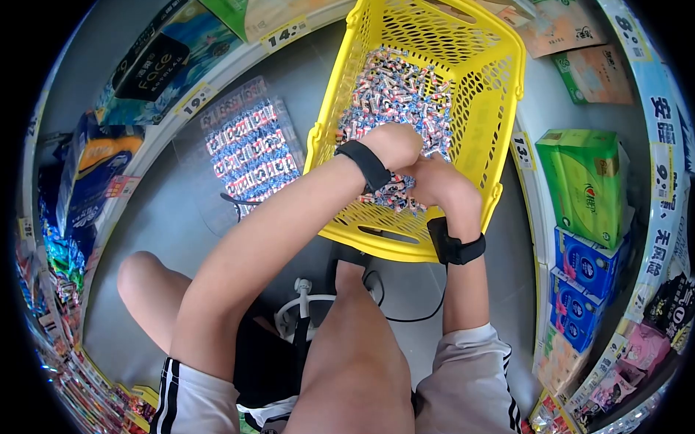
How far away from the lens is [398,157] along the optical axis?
0.238m

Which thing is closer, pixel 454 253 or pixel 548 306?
pixel 454 253

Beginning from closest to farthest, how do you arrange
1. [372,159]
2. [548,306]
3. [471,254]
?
[372,159] → [471,254] → [548,306]

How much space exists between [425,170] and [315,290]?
0.482 meters

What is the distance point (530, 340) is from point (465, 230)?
117.5 centimetres

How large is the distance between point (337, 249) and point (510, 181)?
1.844 ft

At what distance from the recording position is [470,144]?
1.278ft

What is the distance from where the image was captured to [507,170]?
0.557m

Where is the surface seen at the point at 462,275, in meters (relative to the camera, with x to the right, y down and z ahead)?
(0.152, 0.077, 0.266)

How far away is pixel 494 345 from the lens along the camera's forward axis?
23.8 centimetres

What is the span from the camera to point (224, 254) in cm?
16.9

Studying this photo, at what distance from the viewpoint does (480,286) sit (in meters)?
0.267

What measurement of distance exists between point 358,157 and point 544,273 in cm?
72.2

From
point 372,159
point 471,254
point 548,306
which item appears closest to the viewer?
point 372,159

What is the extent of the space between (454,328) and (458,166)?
315 millimetres

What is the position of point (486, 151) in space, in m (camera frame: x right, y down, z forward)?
(0.246, -0.120, 0.340)

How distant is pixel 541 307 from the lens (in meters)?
0.571

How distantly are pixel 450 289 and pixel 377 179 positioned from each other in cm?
19.8

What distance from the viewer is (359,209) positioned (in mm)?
430

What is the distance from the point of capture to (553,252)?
47.3cm

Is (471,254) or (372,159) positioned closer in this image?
(372,159)

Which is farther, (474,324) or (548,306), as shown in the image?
(548,306)

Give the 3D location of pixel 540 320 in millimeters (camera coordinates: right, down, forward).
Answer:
(777, 411, 589)
